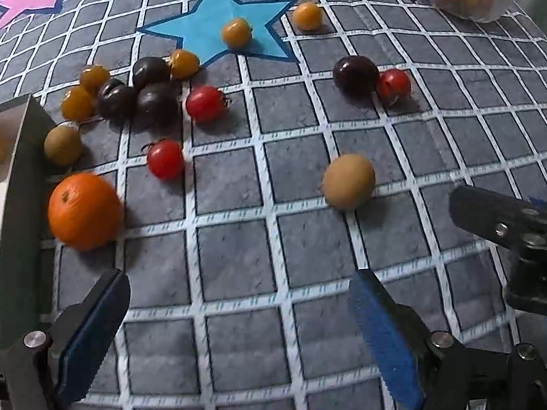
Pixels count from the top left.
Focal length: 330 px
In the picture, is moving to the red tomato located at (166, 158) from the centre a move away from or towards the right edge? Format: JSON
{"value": "away from"}
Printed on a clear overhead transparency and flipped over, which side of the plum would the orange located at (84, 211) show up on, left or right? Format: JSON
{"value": "right"}
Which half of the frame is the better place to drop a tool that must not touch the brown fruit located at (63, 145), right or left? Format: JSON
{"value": "right"}
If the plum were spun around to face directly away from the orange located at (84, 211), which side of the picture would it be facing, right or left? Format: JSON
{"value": "right"}
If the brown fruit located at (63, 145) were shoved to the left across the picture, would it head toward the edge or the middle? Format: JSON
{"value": "the edge"}
